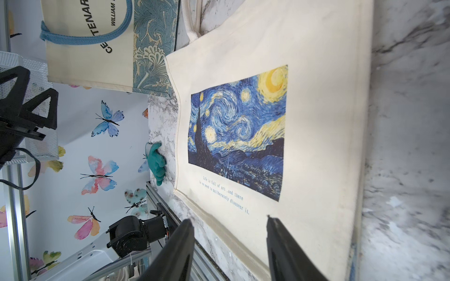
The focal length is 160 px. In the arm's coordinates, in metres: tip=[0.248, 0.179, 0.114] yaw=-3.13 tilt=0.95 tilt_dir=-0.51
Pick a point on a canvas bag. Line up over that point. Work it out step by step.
Canvas bag: pixel (316, 121)
Going straight down, the gripper lands at: (306, 190)
Error right in the picture ~ 0.008 m
Error up in the picture ~ 0.065 m
Picture right, in the arm's axes = (cos(yaw), sin(yaw)) = (cos(-3.13), sin(-3.13)) = (-1.000, -0.012)
Picture up, in the arm's axes = (-sin(yaw), cos(yaw)) = (0.012, -1.000)
Move = error right * picture right + error up * picture up = 0.008 * (-1.000, -0.012) + 0.065 * (0.012, -1.000) = (-0.007, -0.065) m
Target = tip + move = (0.248, 0.179) + (-0.007, -0.065) = (0.241, 0.114) m
Distance to move = sqrt((-0.007)**2 + (-0.065)**2) = 0.065 m
Lined up before moving (within 0.02 m)? 0.065 >= 0.02, so no
